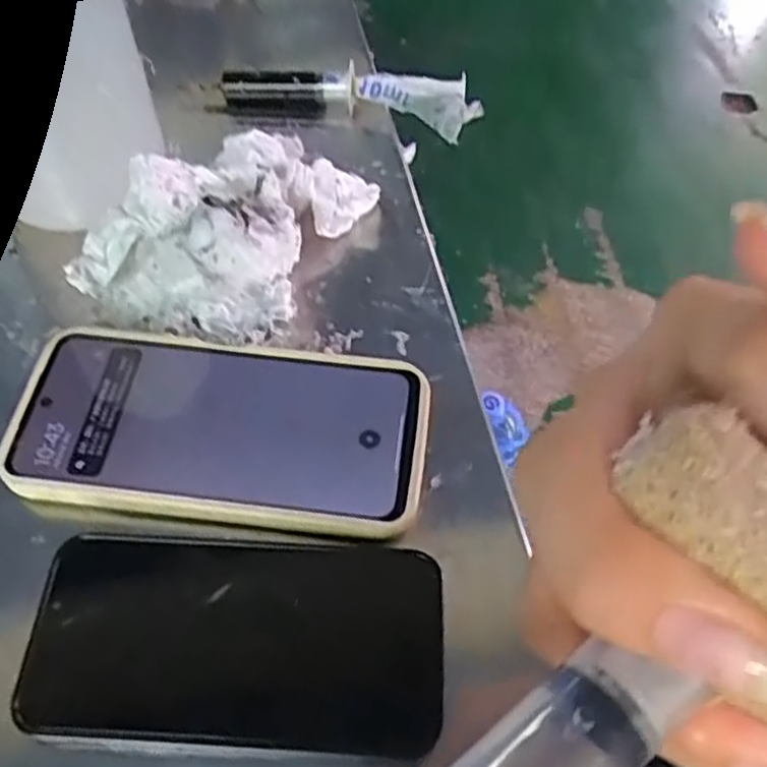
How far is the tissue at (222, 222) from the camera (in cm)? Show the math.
Edges: (281, 133), (157, 331)
Physical size across the line of sight ≈ 11.3 cm
Size in pixels = √((281 − 157)² + (331 − 133)²) = 234 px
Focal length ≈ 790 px
Distance from the camera = focal length × physical size / size in pixels = 790 × 11.3 / 234 = 38.1 cm
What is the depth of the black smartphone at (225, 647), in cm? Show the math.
Edges: (27, 644), (442, 660)
Physical size across the line of sight ≈ 15.1 cm
Size in pixels = √((442 − 27)² + (660 − 644)²) = 415 px
Distance from the camera = focal length × physical size / size in pixels = 790 × 15.1 / 415 = 28.7 cm
